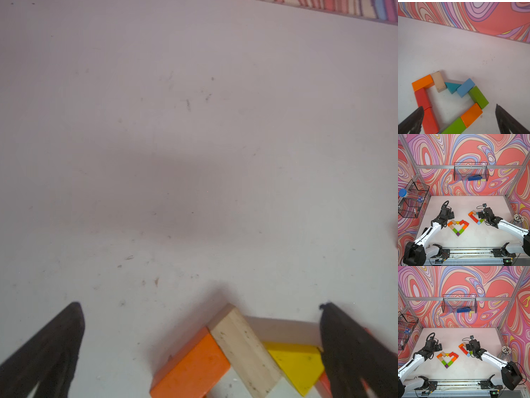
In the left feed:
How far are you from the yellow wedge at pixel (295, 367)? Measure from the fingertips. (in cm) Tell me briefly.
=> The gap from the gripper tips to the yellow wedge at pixel (295, 367) is around 15cm.
